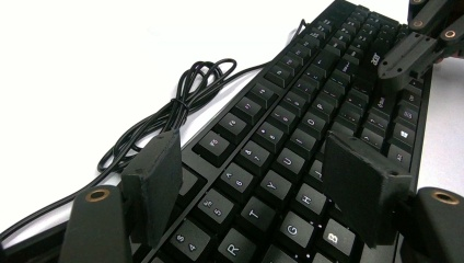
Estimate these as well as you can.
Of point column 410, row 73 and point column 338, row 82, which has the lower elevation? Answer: point column 338, row 82
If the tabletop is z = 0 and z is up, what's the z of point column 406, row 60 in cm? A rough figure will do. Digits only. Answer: 5
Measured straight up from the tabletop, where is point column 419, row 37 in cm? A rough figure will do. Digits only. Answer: 6
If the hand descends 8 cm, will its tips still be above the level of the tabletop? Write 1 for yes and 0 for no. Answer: 0.
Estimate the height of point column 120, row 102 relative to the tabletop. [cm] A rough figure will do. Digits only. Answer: 0
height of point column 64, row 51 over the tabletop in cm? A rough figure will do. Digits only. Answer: 0
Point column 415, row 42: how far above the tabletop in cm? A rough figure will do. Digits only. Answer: 6
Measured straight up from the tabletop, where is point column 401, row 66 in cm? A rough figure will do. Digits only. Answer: 5
